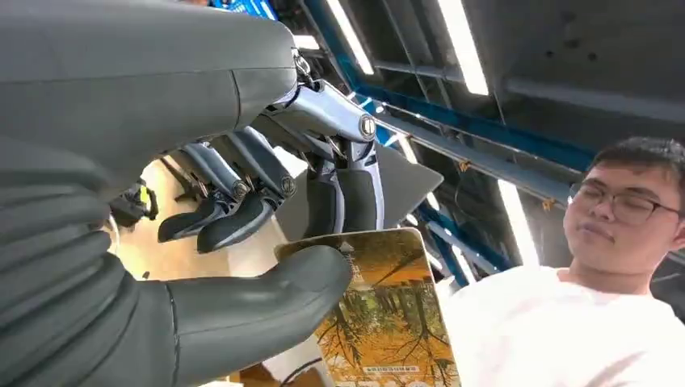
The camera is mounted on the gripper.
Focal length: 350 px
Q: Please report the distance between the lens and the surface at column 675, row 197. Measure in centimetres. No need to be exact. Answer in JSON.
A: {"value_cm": 49}
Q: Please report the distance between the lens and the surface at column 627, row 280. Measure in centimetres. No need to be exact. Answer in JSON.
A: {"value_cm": 54}
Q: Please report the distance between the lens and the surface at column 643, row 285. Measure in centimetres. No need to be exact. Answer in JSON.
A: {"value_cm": 54}
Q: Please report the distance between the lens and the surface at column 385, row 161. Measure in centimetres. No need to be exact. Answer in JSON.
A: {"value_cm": 60}
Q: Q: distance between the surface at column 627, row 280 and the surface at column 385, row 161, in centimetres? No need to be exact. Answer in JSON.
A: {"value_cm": 42}
